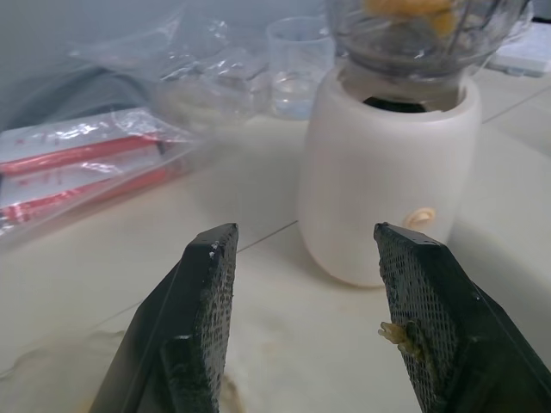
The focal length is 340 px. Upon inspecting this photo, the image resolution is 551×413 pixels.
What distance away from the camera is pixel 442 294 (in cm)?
6.5

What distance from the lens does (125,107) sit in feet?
1.405

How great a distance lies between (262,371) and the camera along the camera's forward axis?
24.8 cm

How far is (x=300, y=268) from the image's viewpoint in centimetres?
31.1

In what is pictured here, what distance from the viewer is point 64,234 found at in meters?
0.360

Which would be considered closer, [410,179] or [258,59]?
[410,179]

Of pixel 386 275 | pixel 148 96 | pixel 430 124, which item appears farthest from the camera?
pixel 148 96

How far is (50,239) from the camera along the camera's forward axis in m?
0.355

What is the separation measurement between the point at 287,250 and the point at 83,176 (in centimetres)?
23.5

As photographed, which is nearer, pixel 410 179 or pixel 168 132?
pixel 410 179

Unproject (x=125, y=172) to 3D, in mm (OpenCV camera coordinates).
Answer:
(-167, -38, 378)

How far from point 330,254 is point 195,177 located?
206 millimetres

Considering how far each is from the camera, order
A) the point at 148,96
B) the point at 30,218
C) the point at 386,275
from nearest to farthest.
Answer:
the point at 386,275 → the point at 30,218 → the point at 148,96

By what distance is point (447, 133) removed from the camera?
208 millimetres

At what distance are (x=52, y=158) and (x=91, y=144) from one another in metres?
0.042

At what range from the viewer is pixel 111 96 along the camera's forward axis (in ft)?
1.454

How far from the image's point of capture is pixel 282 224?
0.353 m

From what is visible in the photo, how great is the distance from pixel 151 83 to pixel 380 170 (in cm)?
36.8

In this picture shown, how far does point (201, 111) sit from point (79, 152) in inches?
6.80

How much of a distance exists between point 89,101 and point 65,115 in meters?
0.037

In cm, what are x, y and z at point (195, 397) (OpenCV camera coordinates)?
(-1.5, 3.6, 6.3)

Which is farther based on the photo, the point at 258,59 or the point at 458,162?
the point at 258,59

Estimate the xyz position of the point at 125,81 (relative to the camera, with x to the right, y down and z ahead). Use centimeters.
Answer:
(-20.6, -17.2, 46.4)
